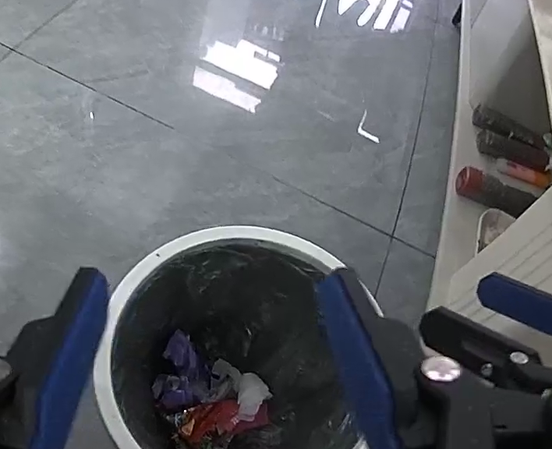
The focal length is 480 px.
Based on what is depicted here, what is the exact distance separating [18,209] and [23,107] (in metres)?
0.215

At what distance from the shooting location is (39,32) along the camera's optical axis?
2.763 ft

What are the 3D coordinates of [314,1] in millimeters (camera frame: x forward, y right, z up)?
(1150, 112, 573)

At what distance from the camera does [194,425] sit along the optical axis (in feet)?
1.501

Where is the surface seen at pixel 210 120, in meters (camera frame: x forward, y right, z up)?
(0.844, -0.117, 0.187)

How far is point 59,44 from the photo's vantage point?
0.838 metres

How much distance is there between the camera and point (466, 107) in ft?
2.738

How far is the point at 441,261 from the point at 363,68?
0.583 metres

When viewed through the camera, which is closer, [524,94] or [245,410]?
[245,410]

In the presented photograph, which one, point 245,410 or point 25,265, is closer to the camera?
point 245,410

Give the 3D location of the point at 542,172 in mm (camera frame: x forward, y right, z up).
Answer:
(770, 486, 75)

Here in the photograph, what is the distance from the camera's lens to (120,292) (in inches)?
14.54

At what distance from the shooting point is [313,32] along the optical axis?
3.514 ft

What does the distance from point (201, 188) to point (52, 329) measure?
679mm

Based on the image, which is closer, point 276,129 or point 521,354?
point 521,354

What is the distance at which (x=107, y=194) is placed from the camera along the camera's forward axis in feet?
2.329

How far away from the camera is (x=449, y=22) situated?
131.2 cm

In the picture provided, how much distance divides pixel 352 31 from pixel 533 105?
531 mm

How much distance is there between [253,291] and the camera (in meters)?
0.497

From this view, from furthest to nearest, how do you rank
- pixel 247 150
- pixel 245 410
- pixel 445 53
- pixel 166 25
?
pixel 445 53 → pixel 166 25 → pixel 247 150 → pixel 245 410

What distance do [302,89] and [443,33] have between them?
1.962 feet

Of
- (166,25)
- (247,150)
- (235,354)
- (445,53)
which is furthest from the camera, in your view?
(445,53)

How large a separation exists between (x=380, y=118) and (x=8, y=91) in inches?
29.19
